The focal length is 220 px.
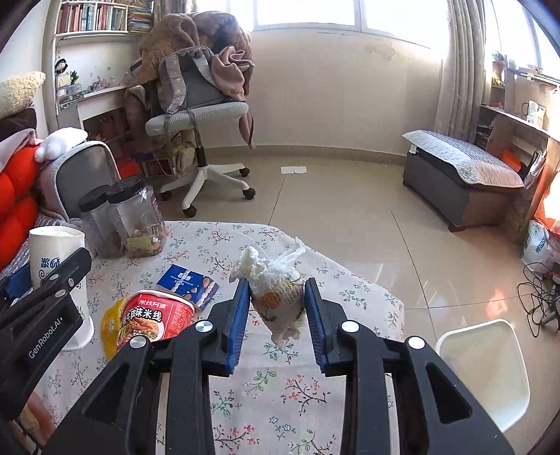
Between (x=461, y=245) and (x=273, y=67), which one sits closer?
(x=461, y=245)

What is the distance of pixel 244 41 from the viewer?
91.7 cm

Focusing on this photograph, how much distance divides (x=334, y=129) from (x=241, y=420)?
1.728 meters

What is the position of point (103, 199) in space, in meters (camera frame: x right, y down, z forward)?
(-0.378, -0.062, 0.360)

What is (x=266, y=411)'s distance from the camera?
19.1 centimetres

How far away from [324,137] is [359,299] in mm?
1516

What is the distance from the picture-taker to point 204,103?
844 mm

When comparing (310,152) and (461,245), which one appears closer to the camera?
(461,245)

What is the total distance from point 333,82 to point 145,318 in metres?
1.692

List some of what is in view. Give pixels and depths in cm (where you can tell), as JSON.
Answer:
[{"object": "white bin", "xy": [484, 370]}, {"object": "red instant noodle bowl", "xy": [153, 316], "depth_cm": 22.6}, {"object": "yellow wrapper", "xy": [110, 327], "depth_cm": 24.5}, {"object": "blue snack packet", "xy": [189, 283], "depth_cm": 33.9}]

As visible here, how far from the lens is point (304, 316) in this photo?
115 mm

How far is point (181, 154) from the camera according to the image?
150.8cm

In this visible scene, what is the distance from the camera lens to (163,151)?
4.619ft

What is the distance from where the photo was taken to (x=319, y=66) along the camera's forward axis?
4.156ft

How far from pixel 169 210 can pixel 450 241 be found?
1415 millimetres

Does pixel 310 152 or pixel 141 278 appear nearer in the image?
pixel 141 278

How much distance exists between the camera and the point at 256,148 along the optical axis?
1.695 m

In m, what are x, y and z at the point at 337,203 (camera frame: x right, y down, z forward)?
(0.286, -0.119, 1.082)
